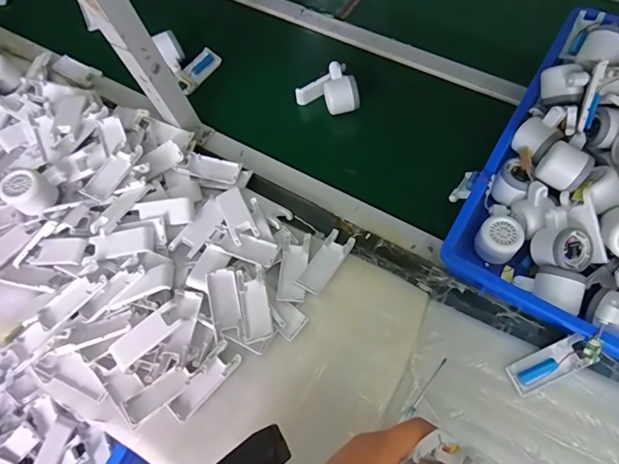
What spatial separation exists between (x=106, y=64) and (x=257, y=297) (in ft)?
2.070

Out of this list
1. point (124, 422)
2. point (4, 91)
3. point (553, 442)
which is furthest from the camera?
point (4, 91)

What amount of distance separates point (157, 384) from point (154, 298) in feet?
0.371

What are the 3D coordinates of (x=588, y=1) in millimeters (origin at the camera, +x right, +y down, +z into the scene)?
(557, -461, 766)

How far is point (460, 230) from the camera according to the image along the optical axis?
0.529 meters

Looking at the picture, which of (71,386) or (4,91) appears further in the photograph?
(4,91)

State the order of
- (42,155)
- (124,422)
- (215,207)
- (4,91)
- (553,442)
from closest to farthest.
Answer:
1. (553,442)
2. (124,422)
3. (215,207)
4. (42,155)
5. (4,91)

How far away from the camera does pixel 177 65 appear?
2.636 ft

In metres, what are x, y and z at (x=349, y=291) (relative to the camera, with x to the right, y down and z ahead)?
(0.057, 0.083, 0.568)

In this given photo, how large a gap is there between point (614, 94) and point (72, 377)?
2.722 feet

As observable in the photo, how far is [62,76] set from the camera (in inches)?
32.87

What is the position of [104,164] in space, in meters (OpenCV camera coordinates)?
(-0.310, -0.103, 0.657)

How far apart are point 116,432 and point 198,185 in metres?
0.365

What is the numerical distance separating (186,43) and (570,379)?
2.806 feet

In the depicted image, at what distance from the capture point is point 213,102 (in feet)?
2.627

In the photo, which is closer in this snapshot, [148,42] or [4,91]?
[148,42]

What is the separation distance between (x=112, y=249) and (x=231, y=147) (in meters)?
0.256

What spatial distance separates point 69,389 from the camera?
0.568 metres

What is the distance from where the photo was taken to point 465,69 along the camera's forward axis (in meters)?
0.728

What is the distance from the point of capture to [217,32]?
837 millimetres

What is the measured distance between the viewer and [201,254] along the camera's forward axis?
23.74 inches

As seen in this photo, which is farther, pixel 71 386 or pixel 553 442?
pixel 71 386

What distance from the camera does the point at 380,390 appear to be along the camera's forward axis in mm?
519
